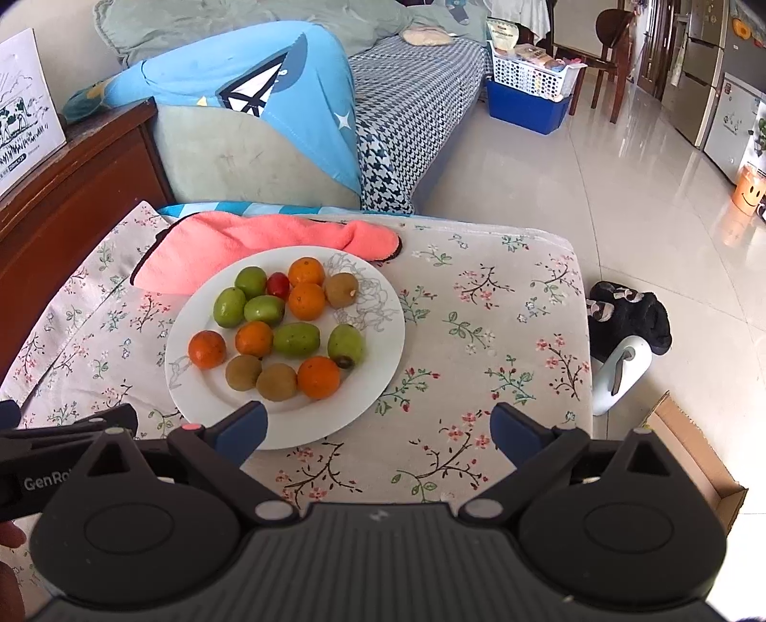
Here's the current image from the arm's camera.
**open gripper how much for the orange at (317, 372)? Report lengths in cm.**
3 cm

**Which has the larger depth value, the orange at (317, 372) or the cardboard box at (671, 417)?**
the cardboard box

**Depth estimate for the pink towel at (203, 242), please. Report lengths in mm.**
349 mm

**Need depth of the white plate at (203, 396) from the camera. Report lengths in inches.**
10 in

